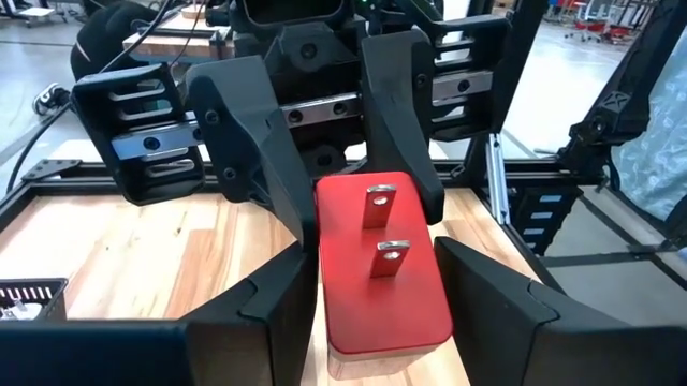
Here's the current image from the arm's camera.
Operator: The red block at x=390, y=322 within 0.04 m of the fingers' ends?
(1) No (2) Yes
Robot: 2
